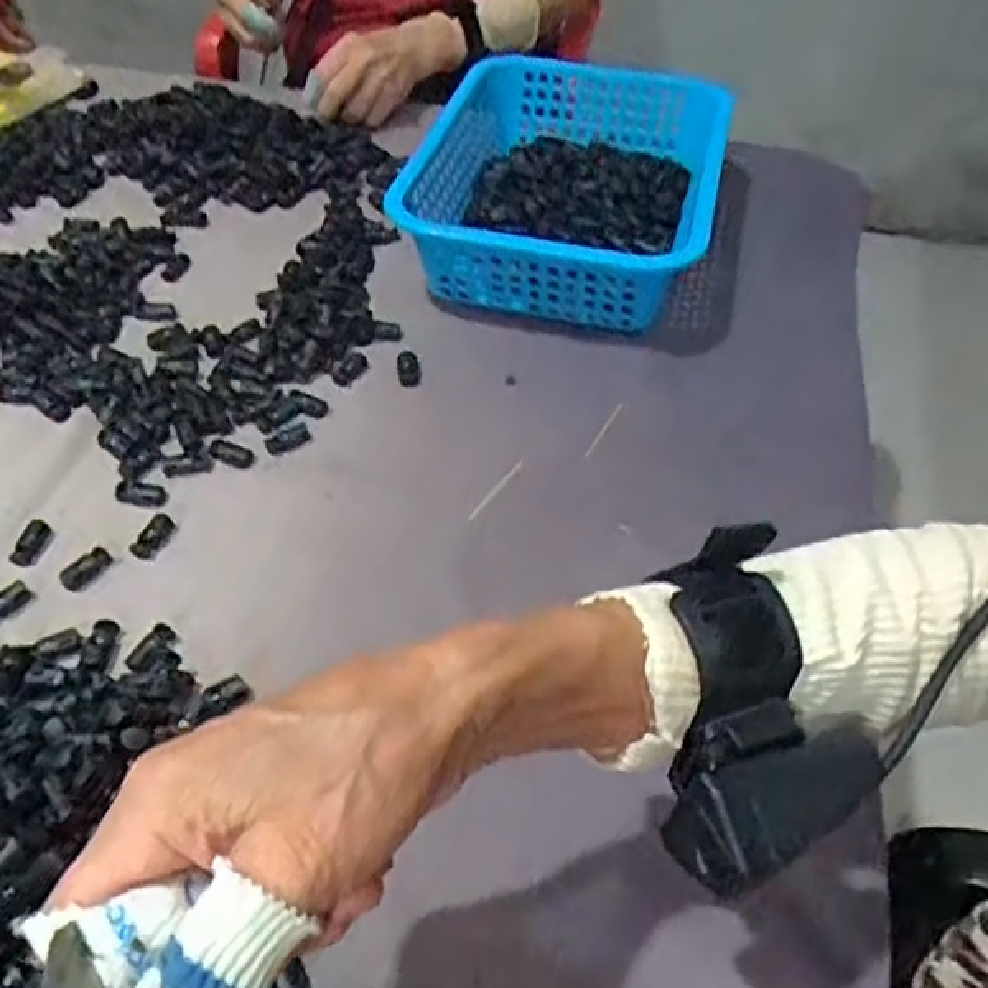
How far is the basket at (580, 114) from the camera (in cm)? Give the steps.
Edges: (383, 196), (708, 250)
True size ~ 25.6 cm
Size in the image = sqrt((708 - 383)**2 + (250 - 196)**2) = 329 px
Focal length ~ 930 px
Depth = focal length * true size / size in the image = 930 * 25.6 / 329 = 72.4 cm
